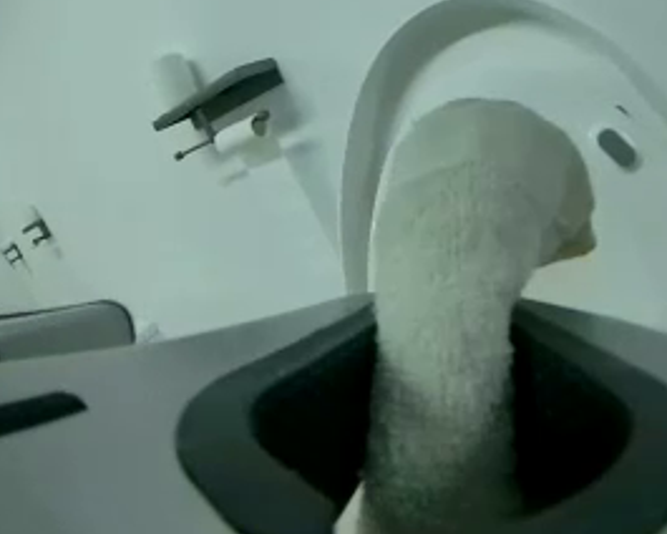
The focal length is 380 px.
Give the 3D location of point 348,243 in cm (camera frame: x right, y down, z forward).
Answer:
(1.6, -2.5, 43.0)

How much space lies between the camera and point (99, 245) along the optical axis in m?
1.447

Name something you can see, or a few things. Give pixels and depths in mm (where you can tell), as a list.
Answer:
- cloth [459,308]
- seat [653,154]: 266 mm

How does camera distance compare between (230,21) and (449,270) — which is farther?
(230,21)

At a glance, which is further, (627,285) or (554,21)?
(627,285)

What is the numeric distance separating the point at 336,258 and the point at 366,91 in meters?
0.386

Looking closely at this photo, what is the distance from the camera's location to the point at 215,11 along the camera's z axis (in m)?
0.614

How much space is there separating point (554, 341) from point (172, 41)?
881 millimetres

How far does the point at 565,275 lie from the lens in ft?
1.210

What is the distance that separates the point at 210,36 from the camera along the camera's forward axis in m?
0.652

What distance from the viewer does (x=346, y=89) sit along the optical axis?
1.861ft

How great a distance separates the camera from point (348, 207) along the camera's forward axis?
16.52 inches

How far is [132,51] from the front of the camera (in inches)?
31.43

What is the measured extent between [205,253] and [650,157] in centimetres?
100.0

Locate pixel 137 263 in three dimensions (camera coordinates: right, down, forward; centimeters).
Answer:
(-65.2, 1.7, 131.8)

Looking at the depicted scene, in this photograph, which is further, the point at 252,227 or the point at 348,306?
the point at 252,227

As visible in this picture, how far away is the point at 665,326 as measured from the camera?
33.1 centimetres

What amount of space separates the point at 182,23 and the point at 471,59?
633 millimetres
